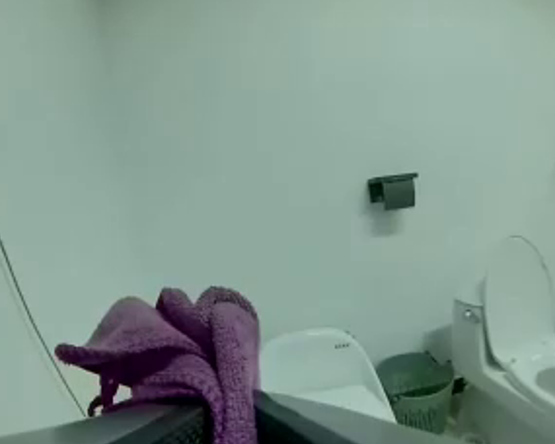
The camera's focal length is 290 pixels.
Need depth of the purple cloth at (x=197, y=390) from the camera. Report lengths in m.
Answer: approximately 0.087 m
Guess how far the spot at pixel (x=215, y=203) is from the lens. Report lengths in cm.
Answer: approximately 122.5 cm
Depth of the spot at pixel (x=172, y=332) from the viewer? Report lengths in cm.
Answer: approximately 10.3 cm
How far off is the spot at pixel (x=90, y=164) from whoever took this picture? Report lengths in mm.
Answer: approximately 946 mm
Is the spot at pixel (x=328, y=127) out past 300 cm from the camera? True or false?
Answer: false
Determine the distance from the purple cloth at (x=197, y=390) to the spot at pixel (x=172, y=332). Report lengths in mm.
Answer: approximately 26 mm
